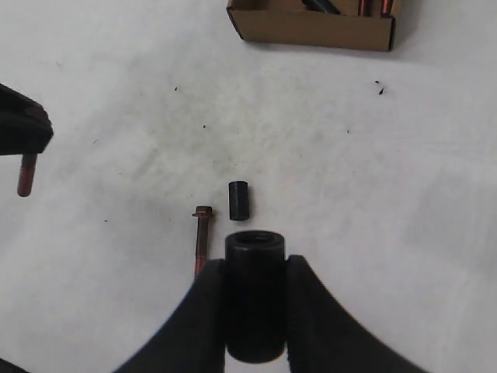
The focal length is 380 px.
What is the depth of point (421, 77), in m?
0.35
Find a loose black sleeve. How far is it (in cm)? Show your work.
Pixel: (237, 201)
Edge pixels: (239, 181), (239, 221)
Span in the image = 221 - 181 = 40 px
Physical span: about 3.6 cm
Depth = focal length * physical span / span in the image = 380 * 3.6 / 40 = 34.2 cm
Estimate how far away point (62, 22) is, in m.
0.49
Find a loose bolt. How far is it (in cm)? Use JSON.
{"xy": [203, 238], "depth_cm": 36.0}
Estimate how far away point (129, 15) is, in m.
0.46
